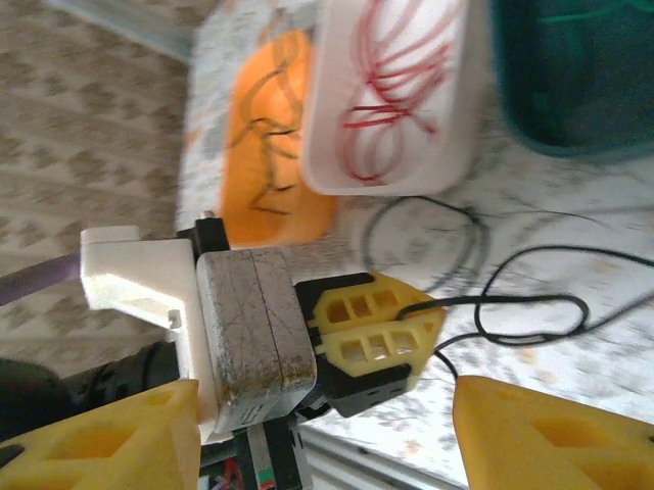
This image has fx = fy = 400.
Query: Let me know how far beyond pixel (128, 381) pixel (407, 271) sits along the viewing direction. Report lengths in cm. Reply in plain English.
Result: It's 20 cm farther away.
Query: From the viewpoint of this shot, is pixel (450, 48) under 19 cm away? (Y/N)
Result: N
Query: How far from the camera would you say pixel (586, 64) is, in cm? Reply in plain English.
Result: Around 27 cm.
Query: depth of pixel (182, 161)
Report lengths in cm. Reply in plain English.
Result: Looks like 89 cm.
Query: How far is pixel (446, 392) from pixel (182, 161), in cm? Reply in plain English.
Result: Close to 77 cm.
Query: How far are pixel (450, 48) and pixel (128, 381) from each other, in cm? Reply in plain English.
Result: I'd say 35 cm.
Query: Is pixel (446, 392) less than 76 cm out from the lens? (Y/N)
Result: Y
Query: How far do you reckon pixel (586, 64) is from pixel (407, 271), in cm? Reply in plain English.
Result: Somewhere around 20 cm.
